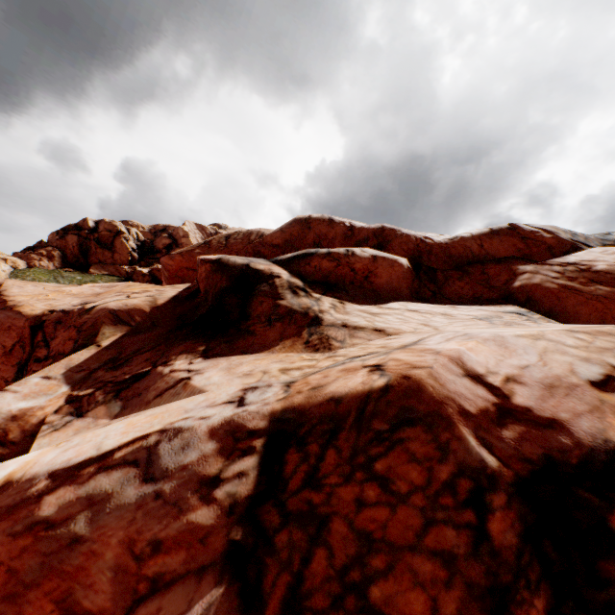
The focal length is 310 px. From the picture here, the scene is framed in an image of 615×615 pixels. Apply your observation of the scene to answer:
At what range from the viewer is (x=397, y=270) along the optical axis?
612 inches

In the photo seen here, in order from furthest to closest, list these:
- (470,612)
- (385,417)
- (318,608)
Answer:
1. (385,417)
2. (318,608)
3. (470,612)

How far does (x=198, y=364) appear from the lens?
10172 mm

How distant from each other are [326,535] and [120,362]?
433 inches

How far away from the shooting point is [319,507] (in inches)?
162

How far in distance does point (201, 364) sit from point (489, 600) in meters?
8.88

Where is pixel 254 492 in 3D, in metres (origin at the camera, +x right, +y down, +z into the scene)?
(-0.81, 2.80, 4.66)

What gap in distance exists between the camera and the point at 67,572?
13.5 ft

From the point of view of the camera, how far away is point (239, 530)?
425cm

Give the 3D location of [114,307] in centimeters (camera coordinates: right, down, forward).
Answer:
(-886, 2, 1415)

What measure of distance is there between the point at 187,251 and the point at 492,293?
21.0 meters

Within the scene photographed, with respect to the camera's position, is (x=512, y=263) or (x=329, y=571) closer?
(x=329, y=571)

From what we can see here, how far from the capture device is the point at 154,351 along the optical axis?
1231cm

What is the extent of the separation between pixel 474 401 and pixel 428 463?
125 centimetres

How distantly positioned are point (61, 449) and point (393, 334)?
27.8 ft

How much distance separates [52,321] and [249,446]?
1496 cm

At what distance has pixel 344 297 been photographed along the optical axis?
540 inches

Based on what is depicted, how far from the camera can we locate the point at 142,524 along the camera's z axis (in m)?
4.28

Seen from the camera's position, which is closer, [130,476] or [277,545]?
[277,545]

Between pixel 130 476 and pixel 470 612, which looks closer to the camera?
pixel 470 612

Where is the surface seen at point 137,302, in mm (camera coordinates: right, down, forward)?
(-8299, -259, 15047)

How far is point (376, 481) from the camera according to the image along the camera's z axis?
13.1ft

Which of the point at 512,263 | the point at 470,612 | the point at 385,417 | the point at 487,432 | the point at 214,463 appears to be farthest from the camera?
the point at 512,263
